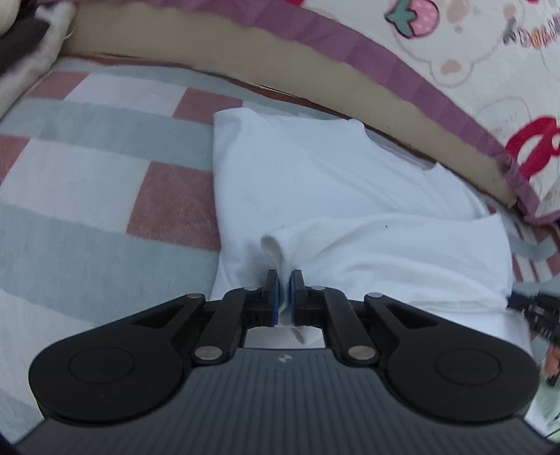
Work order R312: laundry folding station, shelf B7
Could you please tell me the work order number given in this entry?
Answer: Work order R312
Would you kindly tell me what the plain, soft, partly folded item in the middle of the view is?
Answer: It is a white piece of cloth that looks like a garment.
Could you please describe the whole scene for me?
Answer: A black two-fingered gripper reaches in from the bottom of the view and meets a bunched-up part of some white fabric. The fabric lies partly folded on a checked surface in pale blue-green and dusty mauve. Behind it are a cream and mauve padded-looking border and a white item printed with red and pink shapes.
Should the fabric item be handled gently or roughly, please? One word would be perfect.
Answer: Gently
Of the two, the white cotton T-shirt located at (315, 182) and point (239, 173), which one is farther back?
Answer: the white cotton T-shirt located at (315, 182)
